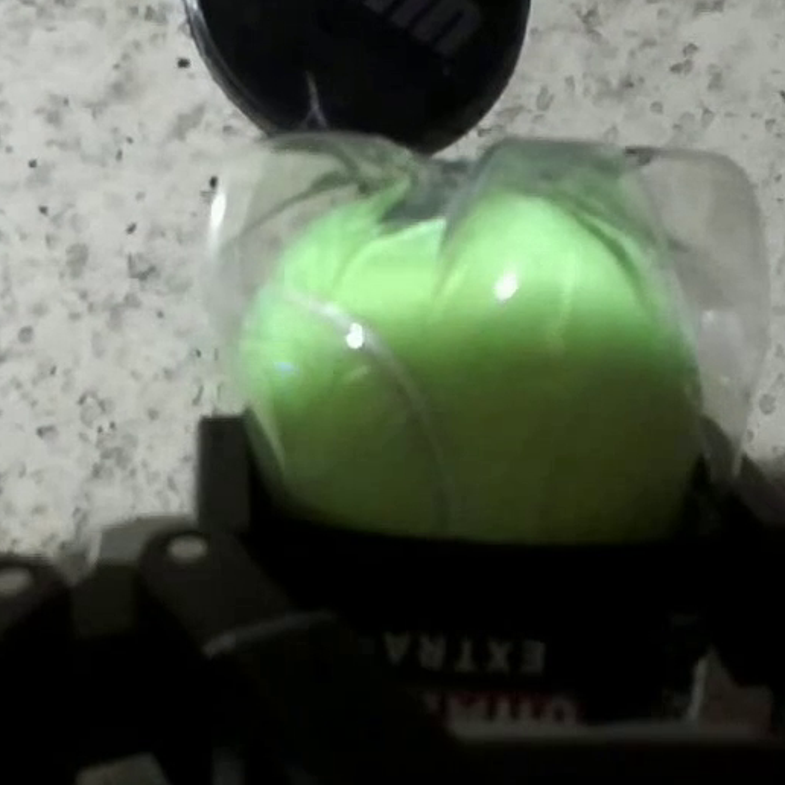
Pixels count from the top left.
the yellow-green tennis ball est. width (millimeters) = 60
